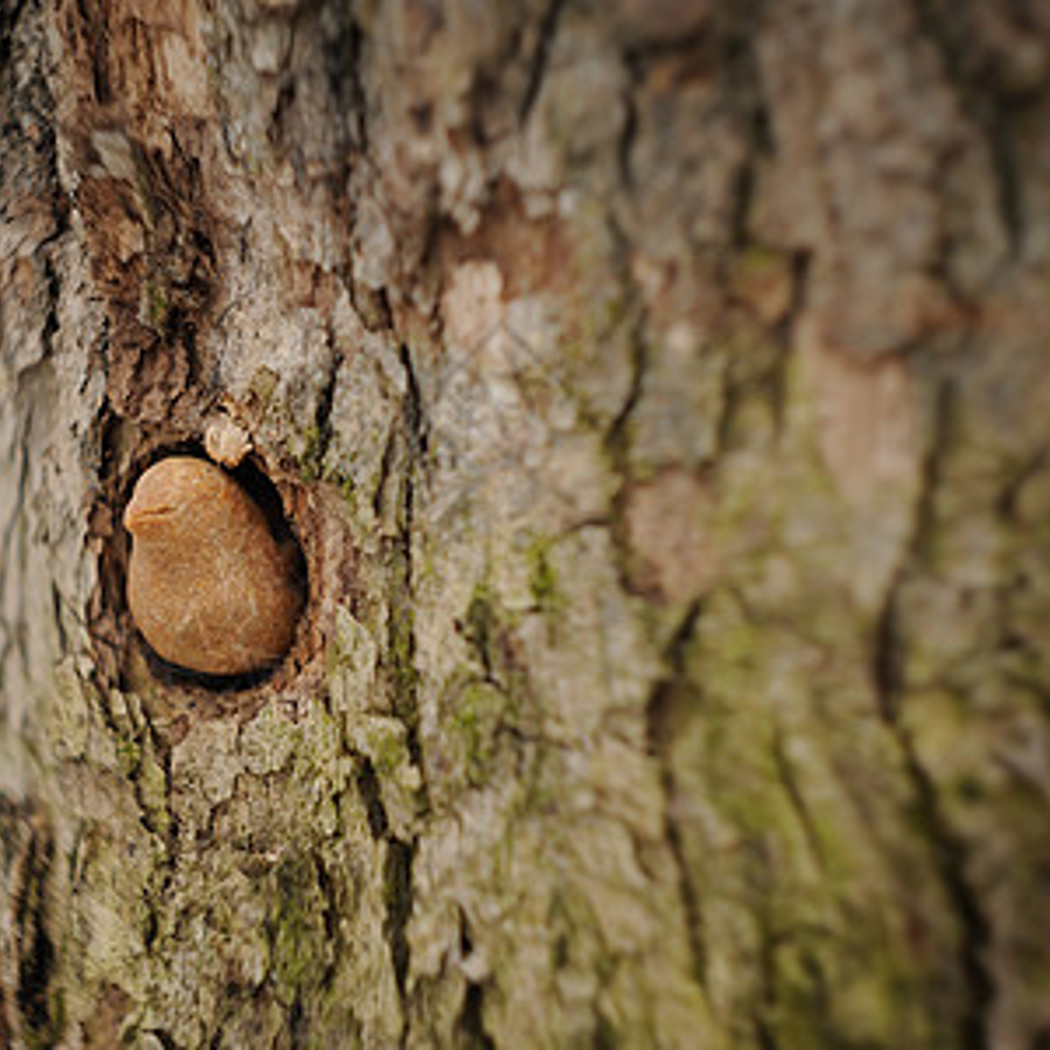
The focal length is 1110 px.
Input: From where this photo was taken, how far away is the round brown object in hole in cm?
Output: 25.6
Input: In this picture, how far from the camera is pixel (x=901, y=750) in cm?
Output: 18.2
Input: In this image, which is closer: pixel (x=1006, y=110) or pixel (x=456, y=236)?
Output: pixel (x=1006, y=110)
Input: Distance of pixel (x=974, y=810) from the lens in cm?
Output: 17.8
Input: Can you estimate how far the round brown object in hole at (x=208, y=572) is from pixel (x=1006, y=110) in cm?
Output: 17.6
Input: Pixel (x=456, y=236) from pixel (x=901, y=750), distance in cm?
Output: 12.1
